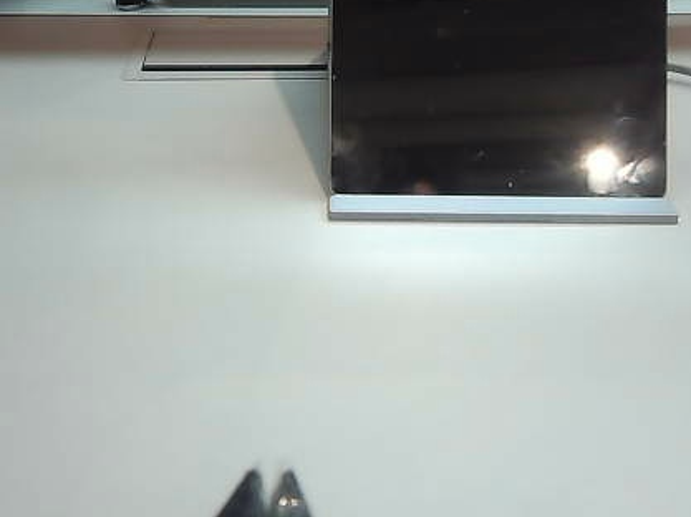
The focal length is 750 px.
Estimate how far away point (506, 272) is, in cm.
38.4
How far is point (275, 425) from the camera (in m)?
0.29
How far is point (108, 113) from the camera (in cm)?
53.4
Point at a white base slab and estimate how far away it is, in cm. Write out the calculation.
Pixel: (343, 207)
Endpoints: (330, 207), (675, 211)
Apparent size = √((675 - 330)² + (211 - 207)²) = 345 px
True size ≈ 19.7 cm
Depth = focal length × true size / apparent size = 750 × 19.7 / 345 = 42.8 cm
